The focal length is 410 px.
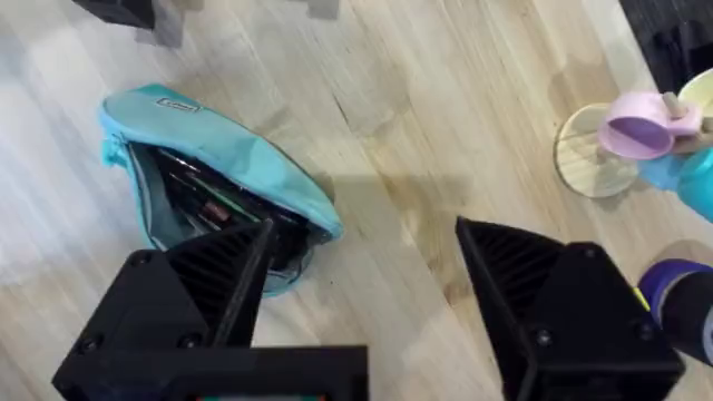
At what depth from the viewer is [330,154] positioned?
41.2 cm

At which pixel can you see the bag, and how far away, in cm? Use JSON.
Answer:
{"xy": [224, 157], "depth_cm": 32.5}

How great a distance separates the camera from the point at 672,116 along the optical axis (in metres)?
0.32

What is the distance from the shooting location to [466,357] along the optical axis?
1.458 ft

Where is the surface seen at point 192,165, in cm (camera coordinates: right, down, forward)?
(-15.1, -2.6, 36.4)

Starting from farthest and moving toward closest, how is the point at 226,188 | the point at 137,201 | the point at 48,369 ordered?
the point at 48,369 > the point at 226,188 > the point at 137,201

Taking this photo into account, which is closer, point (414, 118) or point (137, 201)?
point (137, 201)

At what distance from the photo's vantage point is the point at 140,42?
38.4 centimetres

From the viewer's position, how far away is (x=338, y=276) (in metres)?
0.42

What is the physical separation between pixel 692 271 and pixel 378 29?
42.0cm

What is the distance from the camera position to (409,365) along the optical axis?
1.437ft

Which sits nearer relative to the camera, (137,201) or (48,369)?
(137,201)

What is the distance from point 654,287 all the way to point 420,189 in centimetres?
27.8

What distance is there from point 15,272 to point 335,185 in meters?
0.32

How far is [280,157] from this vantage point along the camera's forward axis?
0.34 m

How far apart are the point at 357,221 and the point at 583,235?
25.2cm

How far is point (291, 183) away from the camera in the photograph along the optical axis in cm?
34.7

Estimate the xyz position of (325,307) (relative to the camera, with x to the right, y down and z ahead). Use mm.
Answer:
(-37, 118, 423)
